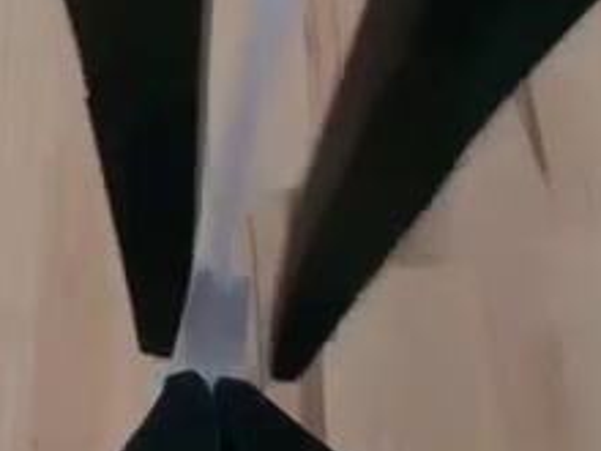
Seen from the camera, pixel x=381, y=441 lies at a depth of 9.8 in.
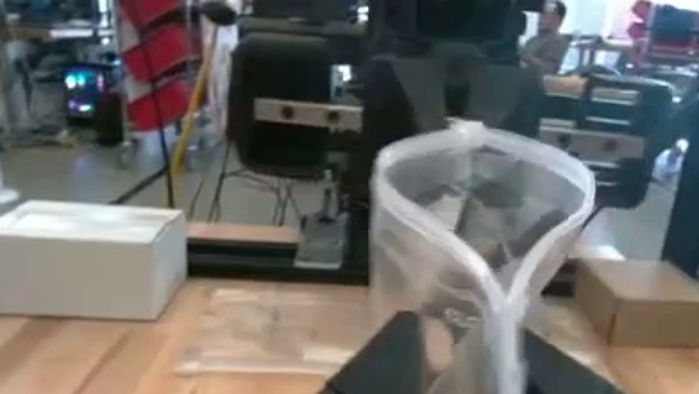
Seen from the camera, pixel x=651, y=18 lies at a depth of 149.3 in.
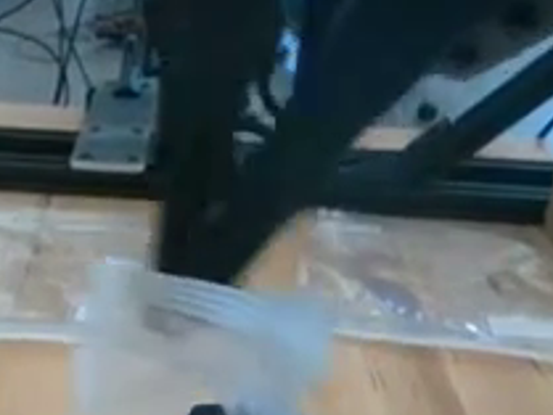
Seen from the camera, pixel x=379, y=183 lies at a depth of 23.3 in.
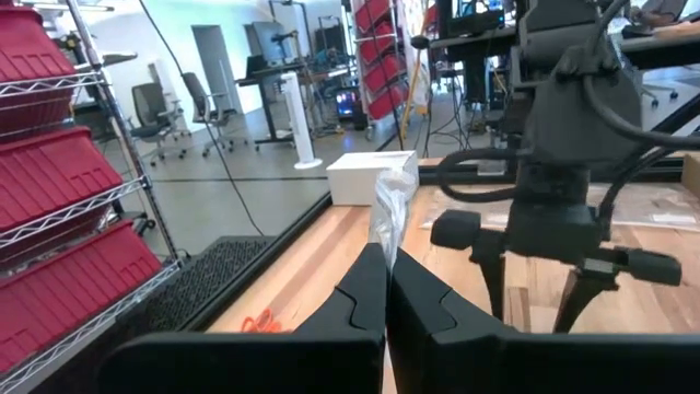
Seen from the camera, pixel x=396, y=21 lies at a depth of 134.3 in.
